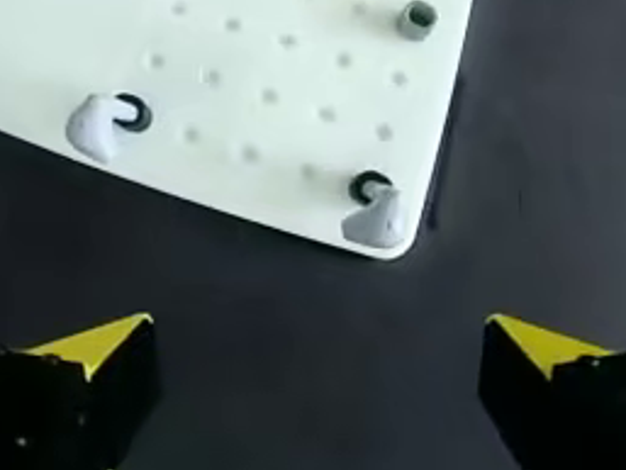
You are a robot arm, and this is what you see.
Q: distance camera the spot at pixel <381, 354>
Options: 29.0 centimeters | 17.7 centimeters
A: 17.7 centimeters
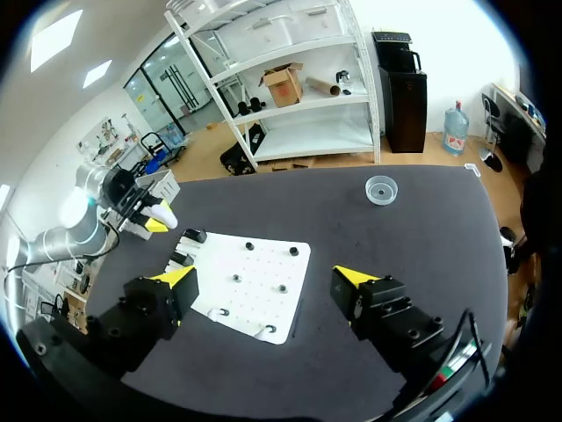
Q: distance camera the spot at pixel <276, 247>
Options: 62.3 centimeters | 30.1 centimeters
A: 30.1 centimeters
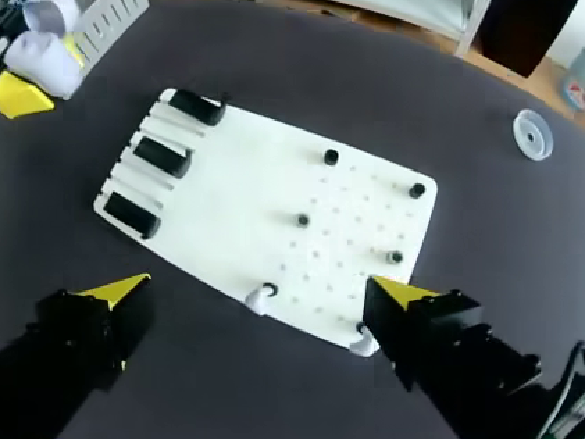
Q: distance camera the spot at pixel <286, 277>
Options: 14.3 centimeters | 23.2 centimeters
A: 23.2 centimeters
